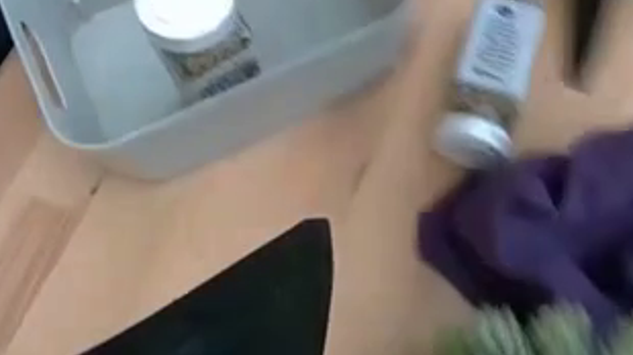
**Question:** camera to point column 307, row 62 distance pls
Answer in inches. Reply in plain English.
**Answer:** In this image, the depth of point column 307, row 62 is roughly 13.8 inches.

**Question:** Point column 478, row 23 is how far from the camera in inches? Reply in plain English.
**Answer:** Point column 478, row 23 has a depth from the camera of 15.0 inches.

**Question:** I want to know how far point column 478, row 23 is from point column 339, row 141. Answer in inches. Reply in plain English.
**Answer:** The straight-line distance between point column 478, row 23 and point column 339, row 141 is 4.4 inches.

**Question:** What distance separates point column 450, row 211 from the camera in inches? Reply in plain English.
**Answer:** From where the picture was taken, point column 450, row 211 is about 14.6 inches away.

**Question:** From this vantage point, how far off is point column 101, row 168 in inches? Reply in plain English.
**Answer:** The camera sees point column 101, row 168 at a depth of 16.4 inches.

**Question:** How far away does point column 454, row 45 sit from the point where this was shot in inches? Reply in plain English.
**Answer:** Seen from the camera, point column 454, row 45 lies at a depth of 16.8 inches.

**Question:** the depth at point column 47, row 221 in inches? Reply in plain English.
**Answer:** Measured from the camera, point column 47, row 221 is 16.1 inches away.

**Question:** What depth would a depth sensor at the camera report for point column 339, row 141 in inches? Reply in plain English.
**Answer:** The distance from the camera to point column 339, row 141 is 16.2 inches.

